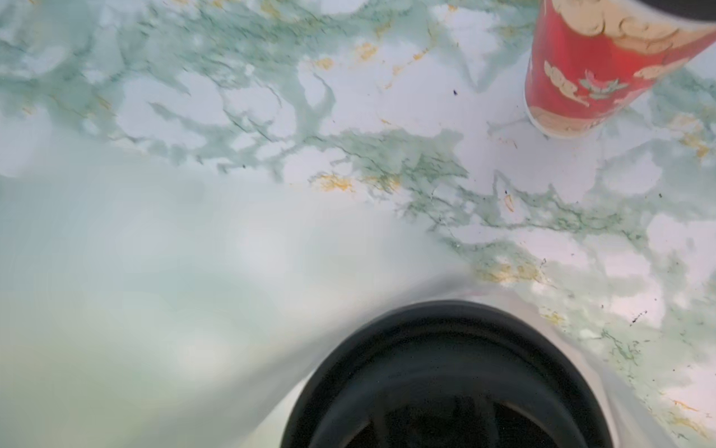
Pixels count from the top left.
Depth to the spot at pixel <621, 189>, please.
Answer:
23.4cm
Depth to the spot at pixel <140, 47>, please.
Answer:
33.0cm
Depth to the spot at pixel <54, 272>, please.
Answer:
33.2cm
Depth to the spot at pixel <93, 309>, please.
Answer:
32.2cm
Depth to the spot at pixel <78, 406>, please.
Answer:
31.9cm
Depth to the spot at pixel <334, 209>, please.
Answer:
28.3cm
